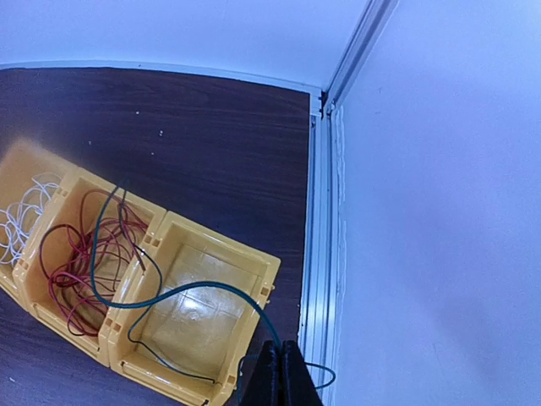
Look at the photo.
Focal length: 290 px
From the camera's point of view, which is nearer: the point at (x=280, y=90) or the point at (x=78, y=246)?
the point at (x=78, y=246)
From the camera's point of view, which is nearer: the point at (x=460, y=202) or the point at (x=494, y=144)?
the point at (x=494, y=144)
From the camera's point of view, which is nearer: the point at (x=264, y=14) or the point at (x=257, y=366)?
the point at (x=257, y=366)
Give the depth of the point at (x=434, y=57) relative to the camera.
222 mm
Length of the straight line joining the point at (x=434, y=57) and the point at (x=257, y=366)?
286 mm
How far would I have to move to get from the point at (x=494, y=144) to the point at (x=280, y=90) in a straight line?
364 mm
